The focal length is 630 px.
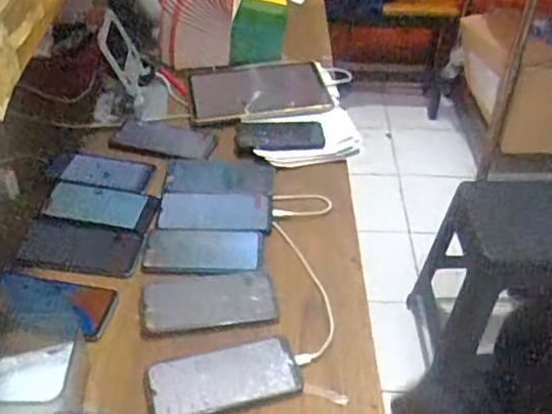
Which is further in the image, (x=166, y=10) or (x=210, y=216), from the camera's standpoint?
(x=166, y=10)

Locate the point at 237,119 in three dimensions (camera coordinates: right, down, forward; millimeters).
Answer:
(-67, -150, 1078)

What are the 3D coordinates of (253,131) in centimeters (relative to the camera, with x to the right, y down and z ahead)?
(-3.8, -12.7, 106.0)

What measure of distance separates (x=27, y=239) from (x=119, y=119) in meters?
0.319

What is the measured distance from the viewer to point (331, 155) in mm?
1013

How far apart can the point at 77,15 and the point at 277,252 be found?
2.158ft

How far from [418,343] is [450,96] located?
1105 mm

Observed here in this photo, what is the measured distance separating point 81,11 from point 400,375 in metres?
1.266

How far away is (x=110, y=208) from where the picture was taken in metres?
0.923

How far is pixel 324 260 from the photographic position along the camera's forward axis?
857 mm

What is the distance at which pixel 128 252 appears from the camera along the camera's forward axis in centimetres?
86.8

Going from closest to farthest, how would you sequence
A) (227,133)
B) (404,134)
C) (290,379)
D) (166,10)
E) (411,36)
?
(290,379), (227,133), (166,10), (411,36), (404,134)

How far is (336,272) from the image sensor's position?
0.844 metres

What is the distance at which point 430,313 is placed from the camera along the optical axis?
1.770 meters

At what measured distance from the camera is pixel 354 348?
2.446ft

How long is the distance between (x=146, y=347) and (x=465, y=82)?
203.1 centimetres

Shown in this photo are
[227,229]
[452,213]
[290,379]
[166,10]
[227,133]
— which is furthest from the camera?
[452,213]

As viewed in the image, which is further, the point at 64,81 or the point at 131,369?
the point at 64,81

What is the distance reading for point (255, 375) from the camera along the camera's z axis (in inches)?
28.05

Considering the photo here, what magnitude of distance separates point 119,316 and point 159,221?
0.172m

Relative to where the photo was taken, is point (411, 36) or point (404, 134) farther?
point (404, 134)

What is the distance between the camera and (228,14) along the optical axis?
4.034 feet

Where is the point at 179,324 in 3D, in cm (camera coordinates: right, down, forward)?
(-11.7, 14.2, 76.3)
